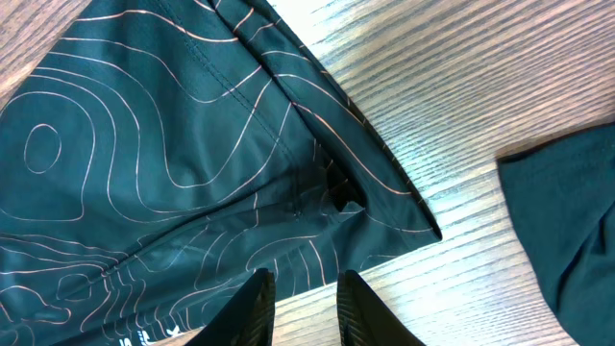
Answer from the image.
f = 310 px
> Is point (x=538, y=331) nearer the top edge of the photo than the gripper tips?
no
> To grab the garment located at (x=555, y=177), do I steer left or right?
right
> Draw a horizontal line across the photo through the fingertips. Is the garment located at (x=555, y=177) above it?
yes
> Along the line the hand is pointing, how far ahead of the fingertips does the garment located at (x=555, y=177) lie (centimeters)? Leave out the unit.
7.7
